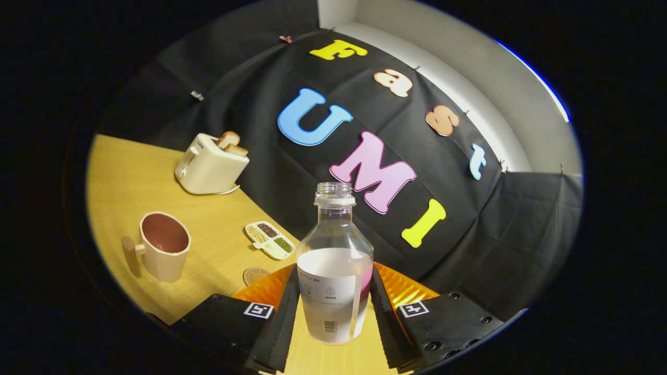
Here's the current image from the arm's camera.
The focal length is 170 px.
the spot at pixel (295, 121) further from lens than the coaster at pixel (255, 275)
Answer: Yes.
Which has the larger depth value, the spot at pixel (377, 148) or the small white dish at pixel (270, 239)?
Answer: spot at pixel (377, 148)
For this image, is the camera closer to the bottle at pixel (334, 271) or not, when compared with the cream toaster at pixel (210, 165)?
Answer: Yes.
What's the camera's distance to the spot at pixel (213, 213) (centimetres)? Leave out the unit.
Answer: 40.9
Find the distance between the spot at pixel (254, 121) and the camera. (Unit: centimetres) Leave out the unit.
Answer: 71.4
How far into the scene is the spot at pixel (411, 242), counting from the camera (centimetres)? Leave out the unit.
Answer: 81.2
